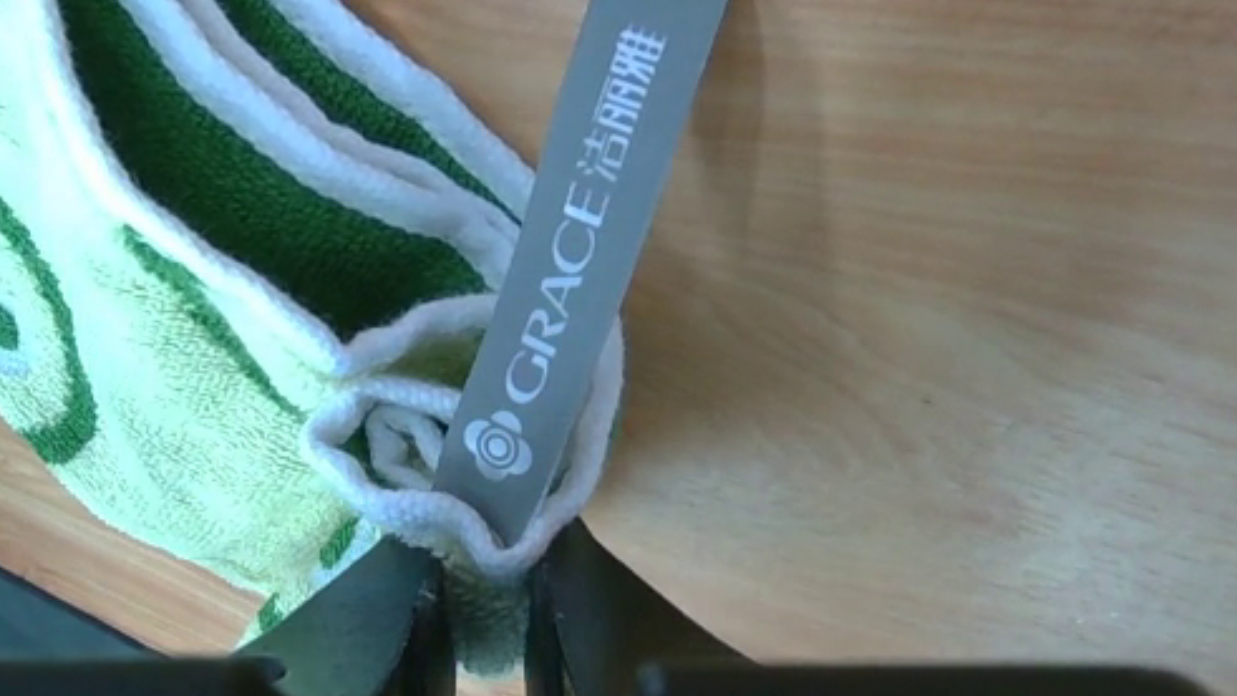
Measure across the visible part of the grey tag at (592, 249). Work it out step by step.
Real size: about 1.2 cm
Edge pixels: (524, 226), (633, 263)
Size in pixels = sqrt((633 - 524)^2 + (263 - 226)^2) = 115 px
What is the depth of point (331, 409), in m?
0.117
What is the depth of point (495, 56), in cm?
10.7
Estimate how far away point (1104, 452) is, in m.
0.099
